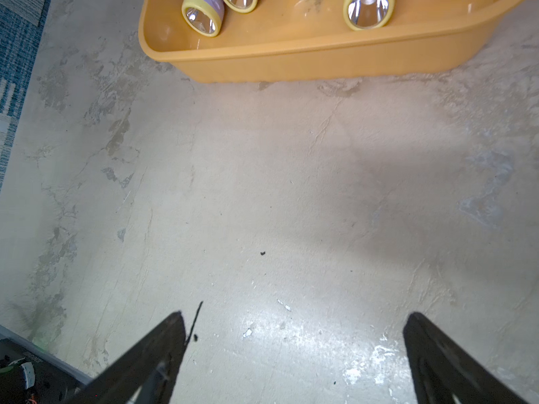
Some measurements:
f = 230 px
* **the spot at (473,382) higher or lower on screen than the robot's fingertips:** lower
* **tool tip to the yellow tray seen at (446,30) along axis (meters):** 0.110
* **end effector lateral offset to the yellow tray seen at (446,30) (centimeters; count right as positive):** 9.3
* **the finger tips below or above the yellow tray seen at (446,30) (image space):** below
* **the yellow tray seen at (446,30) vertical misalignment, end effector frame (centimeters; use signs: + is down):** -11.3
